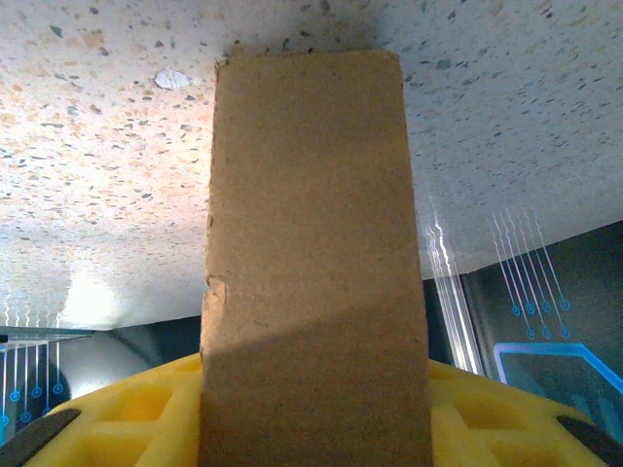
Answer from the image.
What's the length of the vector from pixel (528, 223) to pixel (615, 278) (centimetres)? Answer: It's about 19.7 cm.
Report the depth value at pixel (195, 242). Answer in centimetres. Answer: It's roughly 23.0 cm from the lens.
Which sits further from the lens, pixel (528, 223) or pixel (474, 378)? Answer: Probably pixel (528, 223).
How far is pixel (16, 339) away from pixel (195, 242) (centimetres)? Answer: roughly 49.4 cm
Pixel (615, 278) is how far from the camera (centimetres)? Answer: About 44.5 cm.
